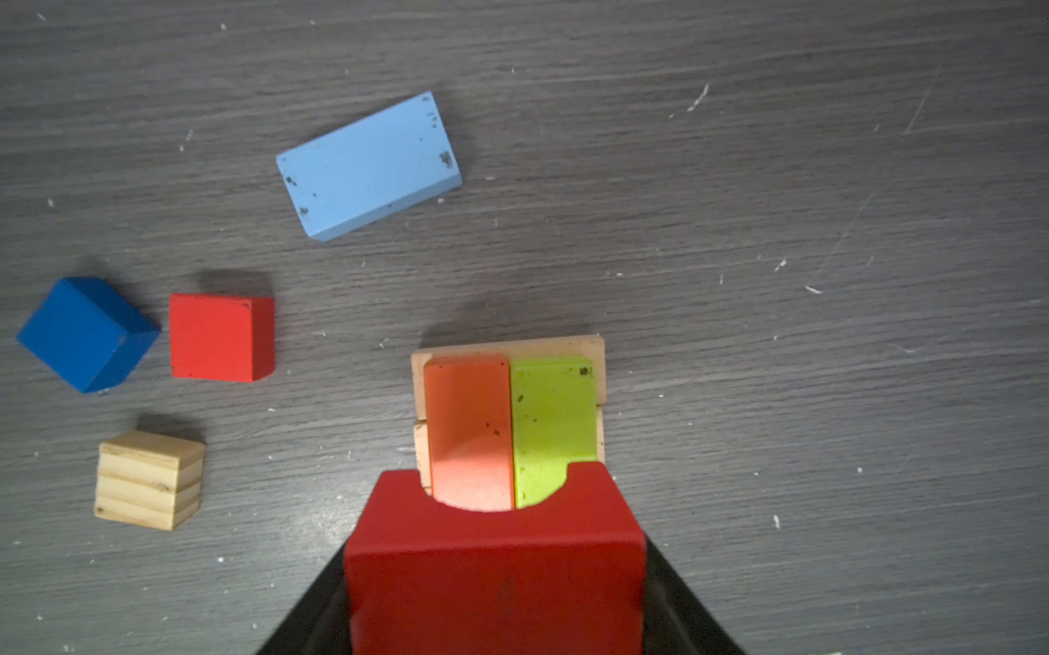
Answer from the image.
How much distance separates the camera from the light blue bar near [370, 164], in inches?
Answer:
5.2 inches.
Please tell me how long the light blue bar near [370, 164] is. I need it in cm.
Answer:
6.0 centimeters.
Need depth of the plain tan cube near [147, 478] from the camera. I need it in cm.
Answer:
14.6 centimeters.
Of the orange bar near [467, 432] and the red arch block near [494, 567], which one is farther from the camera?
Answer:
The orange bar.
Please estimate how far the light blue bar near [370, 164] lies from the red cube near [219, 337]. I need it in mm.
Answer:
83 millimeters.
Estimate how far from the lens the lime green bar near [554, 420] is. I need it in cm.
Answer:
12.7 centimeters.
